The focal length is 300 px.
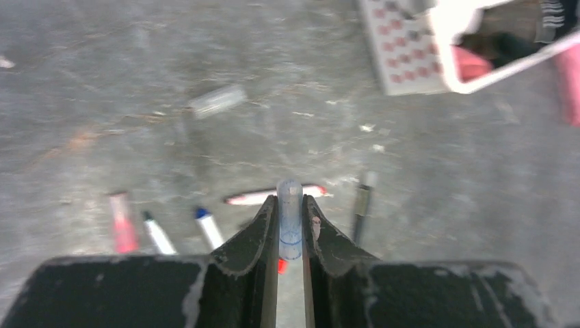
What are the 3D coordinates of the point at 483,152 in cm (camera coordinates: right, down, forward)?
(23.9, -1.6, 37.0)

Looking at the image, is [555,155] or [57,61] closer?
[57,61]

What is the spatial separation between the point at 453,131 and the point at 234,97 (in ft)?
0.851

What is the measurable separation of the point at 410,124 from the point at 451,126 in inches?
2.64

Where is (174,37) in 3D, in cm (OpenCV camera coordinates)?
(-8.6, -9.0, 20.9)

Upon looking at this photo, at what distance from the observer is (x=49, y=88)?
18.0cm

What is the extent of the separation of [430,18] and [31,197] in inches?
11.22

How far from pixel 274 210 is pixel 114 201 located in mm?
134

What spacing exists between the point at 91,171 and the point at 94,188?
0.036 ft

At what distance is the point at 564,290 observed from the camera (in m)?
0.485

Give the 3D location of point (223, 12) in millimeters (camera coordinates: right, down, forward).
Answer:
(-53, -115, 222)

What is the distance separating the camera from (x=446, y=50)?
211mm

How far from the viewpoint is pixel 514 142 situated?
0.399 meters

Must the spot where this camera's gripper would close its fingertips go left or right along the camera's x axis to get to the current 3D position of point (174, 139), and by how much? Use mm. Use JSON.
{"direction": "left", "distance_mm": 84}

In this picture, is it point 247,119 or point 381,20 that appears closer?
point 247,119

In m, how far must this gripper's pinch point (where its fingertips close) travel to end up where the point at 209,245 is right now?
0.109

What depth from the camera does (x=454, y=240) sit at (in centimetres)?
35.5

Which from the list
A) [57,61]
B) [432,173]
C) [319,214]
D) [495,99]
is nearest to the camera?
[319,214]

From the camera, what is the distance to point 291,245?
0.150 m

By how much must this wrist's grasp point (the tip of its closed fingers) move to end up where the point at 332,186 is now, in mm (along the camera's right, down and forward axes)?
(37, 1, 124)

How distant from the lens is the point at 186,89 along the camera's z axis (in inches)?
8.43

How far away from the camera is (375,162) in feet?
0.966

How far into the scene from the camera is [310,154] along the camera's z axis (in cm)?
26.2

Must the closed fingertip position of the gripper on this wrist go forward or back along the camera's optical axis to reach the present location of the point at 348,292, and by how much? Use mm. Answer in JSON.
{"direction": "back", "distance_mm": 107}

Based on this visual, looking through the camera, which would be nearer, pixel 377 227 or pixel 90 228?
pixel 90 228

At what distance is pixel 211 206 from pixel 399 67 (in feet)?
0.654

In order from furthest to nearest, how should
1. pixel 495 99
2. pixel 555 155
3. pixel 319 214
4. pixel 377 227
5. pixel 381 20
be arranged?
1. pixel 555 155
2. pixel 495 99
3. pixel 377 227
4. pixel 381 20
5. pixel 319 214
